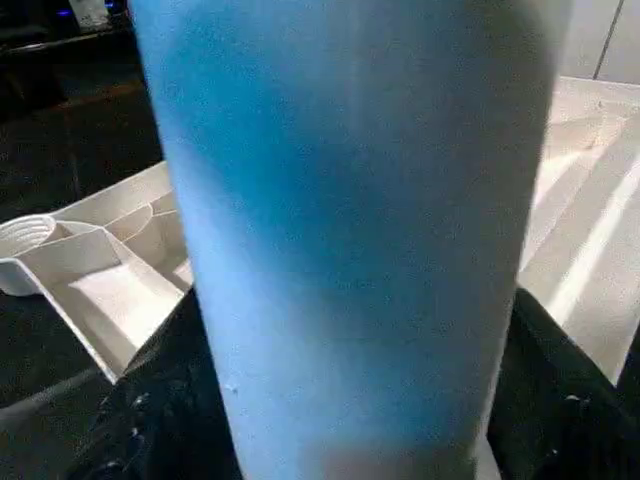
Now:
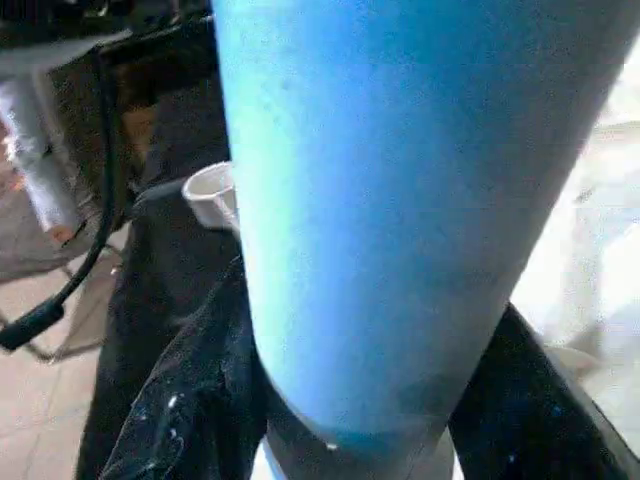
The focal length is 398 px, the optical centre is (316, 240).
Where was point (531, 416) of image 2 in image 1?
on the gripper
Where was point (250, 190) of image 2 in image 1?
moved
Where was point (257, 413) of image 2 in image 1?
on the gripper
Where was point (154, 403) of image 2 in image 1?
on the gripper
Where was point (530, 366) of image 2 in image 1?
on the gripper
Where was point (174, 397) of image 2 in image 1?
on the gripper
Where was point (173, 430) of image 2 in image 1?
on the gripper
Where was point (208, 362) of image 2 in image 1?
on the gripper
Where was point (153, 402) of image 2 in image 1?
on the gripper
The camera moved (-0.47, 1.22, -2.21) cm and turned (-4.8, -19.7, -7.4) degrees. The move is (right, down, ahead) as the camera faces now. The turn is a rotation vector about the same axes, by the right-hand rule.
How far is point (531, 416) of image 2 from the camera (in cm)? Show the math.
Same point in image 1: it moves with the camera, so can't triangulate
Estimated depth ≈ 6.6 cm
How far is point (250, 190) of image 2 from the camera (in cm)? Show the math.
Same point in image 1: it moved, so can't triangulate
Estimated depth ≈ 5.5 cm
